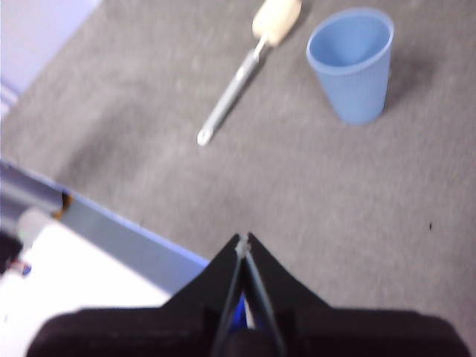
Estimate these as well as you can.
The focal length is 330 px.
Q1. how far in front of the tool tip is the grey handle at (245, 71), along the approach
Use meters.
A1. About 0.409 m.

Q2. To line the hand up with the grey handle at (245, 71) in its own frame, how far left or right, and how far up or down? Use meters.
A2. You'd move 0.004 m right and 0.039 m up.

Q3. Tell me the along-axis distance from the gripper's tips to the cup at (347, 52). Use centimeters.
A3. Still 29.5 cm.

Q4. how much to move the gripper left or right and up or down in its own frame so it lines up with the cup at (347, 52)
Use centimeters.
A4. You'd move 11.9 cm right and 6.7 cm up.

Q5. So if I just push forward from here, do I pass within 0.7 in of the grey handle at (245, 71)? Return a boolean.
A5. False

